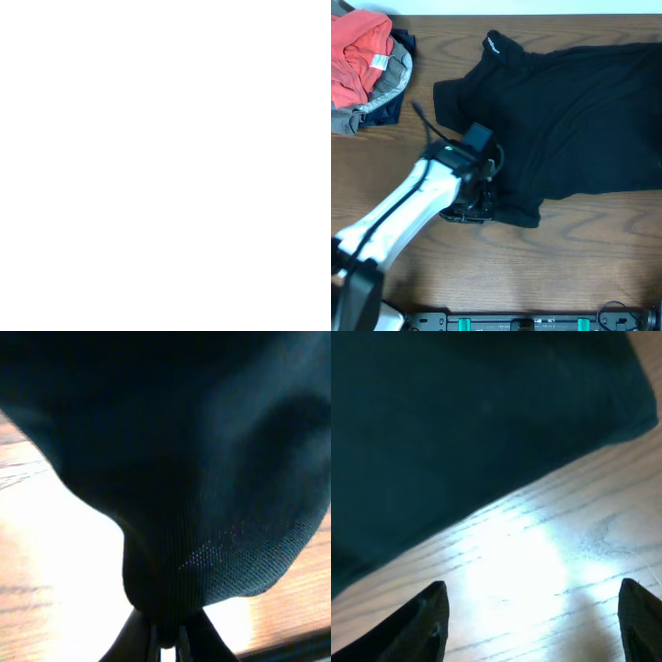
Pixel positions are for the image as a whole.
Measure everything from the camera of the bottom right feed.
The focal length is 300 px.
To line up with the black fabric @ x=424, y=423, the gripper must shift left.
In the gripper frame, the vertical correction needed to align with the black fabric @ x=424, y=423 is 3.1 centimeters up.
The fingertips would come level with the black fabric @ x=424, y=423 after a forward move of 13.5 centimeters.
